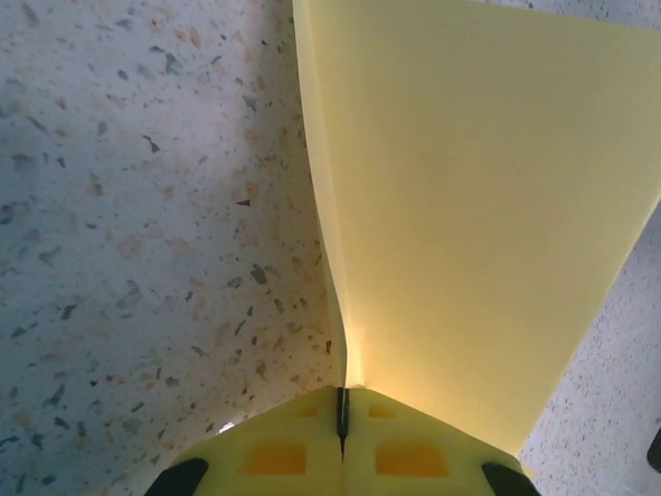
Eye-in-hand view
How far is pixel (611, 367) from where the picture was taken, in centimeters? 28.1 cm
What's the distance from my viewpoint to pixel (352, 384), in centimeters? 10.8 cm
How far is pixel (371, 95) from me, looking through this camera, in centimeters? 9.6 cm
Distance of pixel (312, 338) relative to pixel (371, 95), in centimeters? 5.9 cm
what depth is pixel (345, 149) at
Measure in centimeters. 10.1 cm
